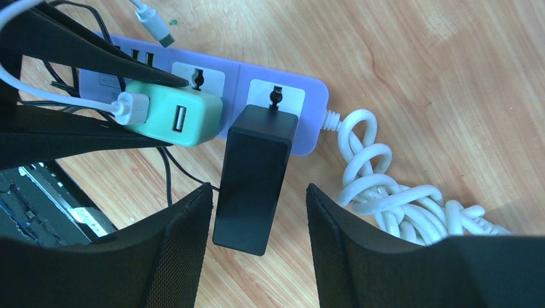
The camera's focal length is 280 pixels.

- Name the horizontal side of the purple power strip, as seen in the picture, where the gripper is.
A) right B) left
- A
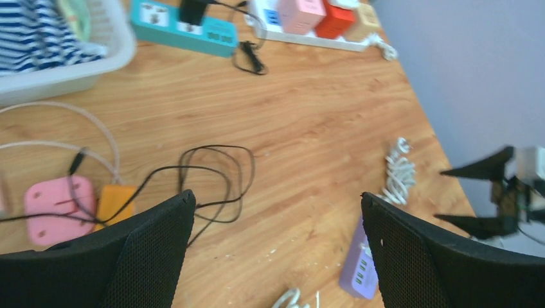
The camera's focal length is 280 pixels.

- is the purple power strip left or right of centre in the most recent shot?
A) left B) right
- B
